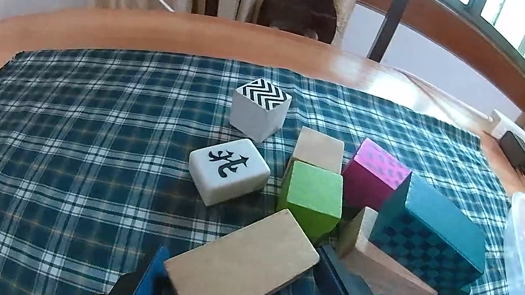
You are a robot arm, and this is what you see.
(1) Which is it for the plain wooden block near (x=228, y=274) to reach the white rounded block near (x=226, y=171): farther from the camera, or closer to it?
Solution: farther
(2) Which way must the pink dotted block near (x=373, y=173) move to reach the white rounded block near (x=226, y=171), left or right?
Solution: left
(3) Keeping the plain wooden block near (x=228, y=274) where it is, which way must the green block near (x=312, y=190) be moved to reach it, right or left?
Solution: left
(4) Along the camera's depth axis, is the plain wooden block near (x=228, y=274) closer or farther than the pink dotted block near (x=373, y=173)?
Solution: closer
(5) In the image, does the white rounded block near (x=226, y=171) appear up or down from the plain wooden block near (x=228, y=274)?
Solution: up
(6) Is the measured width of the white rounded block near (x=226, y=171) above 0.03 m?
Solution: Yep.
